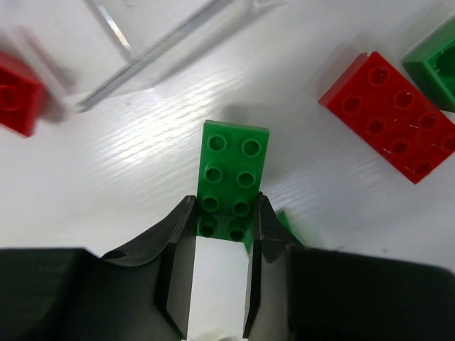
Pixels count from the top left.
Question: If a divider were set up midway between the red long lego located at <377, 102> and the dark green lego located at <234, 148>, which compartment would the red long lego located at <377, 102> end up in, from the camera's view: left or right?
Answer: right

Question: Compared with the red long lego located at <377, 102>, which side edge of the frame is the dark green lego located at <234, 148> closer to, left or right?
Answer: left

